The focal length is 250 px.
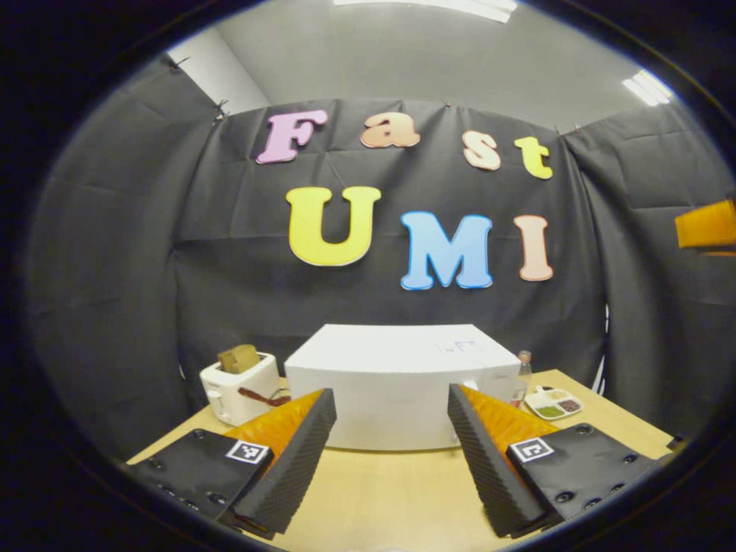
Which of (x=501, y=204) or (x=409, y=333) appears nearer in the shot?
(x=409, y=333)

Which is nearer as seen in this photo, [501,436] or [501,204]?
[501,436]

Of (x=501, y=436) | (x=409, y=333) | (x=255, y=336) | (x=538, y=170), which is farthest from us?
(x=538, y=170)

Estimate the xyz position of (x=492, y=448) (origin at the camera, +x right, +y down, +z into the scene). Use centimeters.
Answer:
(4.7, 7.8, 6.4)

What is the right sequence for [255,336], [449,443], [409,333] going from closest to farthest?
[449,443] < [409,333] < [255,336]

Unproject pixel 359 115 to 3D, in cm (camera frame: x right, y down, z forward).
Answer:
(-5.8, -86.4, 93.1)

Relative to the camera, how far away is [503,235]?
89.6 cm

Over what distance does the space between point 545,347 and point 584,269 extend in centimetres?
47.5

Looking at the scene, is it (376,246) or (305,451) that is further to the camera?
(376,246)

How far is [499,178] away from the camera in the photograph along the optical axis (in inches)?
35.85

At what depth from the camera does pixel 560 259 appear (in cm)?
86.9

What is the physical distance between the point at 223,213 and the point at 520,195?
1.281m

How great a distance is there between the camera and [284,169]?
2.912ft

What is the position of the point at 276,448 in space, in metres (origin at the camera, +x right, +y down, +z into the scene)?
(-0.041, 0.081, 0.073)

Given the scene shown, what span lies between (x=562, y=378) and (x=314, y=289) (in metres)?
0.998

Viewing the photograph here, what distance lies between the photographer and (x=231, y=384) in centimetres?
44.2

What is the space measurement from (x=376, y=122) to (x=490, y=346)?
3.641 ft

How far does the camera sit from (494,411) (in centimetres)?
9.7

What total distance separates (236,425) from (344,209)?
0.868 m

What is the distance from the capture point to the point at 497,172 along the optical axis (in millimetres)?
913

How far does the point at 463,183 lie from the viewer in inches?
35.64

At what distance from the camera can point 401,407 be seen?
0.385 m

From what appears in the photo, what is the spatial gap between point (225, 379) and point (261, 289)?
0.435 m
